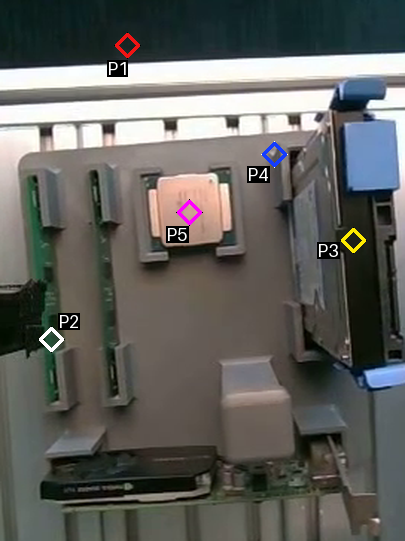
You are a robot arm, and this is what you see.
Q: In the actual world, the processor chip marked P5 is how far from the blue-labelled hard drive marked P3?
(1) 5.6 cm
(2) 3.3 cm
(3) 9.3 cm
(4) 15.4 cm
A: 4
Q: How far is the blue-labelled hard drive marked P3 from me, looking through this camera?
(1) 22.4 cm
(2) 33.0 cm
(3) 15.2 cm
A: 1
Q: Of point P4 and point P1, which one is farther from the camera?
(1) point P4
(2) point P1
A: 2
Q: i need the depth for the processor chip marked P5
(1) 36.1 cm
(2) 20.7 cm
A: 1
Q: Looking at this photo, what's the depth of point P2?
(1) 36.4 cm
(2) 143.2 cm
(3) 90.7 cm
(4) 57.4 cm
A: 1
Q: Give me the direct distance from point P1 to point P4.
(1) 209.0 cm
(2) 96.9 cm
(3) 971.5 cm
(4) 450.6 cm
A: 2
